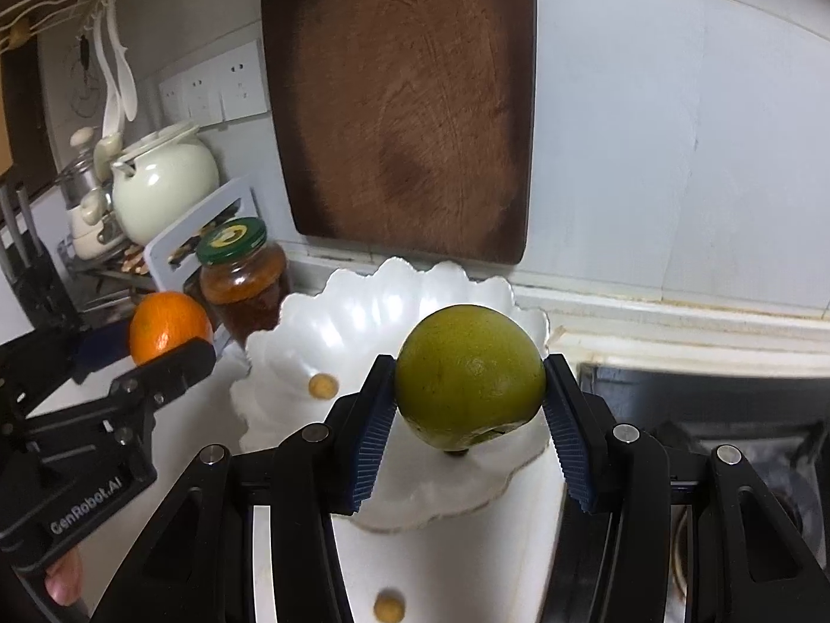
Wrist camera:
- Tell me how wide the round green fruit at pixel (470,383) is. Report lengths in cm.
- 4.5 cm.
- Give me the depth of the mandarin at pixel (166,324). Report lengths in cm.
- 11.4 cm.
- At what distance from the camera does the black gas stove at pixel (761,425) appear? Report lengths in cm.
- 21.5 cm.
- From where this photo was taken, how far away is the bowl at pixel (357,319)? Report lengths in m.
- 0.381 m.
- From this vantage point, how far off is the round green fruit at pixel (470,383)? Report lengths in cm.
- 9.5 cm.
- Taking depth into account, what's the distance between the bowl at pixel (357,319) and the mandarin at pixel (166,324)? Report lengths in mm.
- 269 mm.
